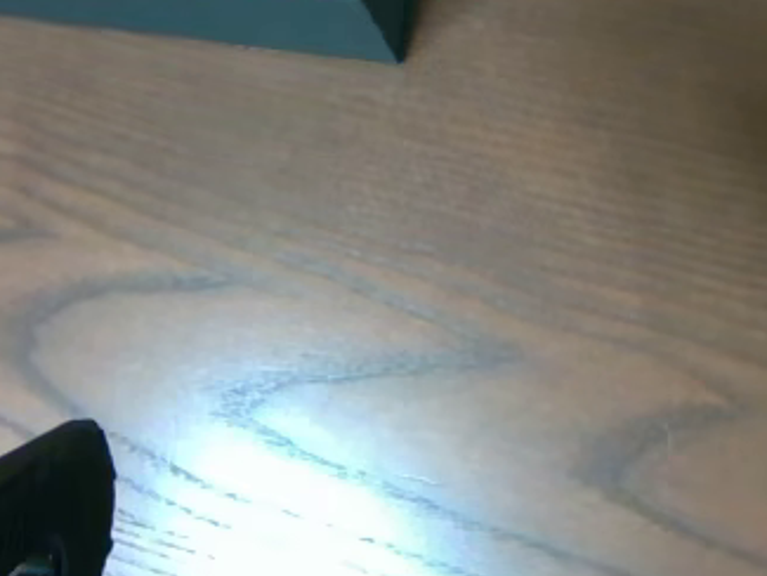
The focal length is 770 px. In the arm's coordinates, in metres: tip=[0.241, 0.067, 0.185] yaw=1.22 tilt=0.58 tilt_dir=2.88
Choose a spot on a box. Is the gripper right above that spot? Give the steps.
Box: pixel (208, 3)
Going straight down, the gripper lands at: (504, 370)
Error right in the image ≈ -0.098 m
Error up in the image ≈ 0.123 m
Image right, in the arm's axes = (cos(yaw), sin(yaw)) = (cos(1.22), sin(1.22)) = (0.344, 0.939)
Image up, in the arm's axes = (-sin(yaw), cos(yaw)) = (-0.939, 0.344)
Move = error right × image right + error up × image up = -0.098 × (0.344, 0.939) + 0.123 × (-0.939, 0.344) = (-0.149, -0.050) m
New position = tip + move = (0.241, 0.067) + (-0.149, -0.050) = (0.092, 0.017) m
Length of the move = √((-0.149)² + (-0.050)²) = 0.157 m
Lined up (within 0.02 m)? 0.157 ≥ 0.02, so no
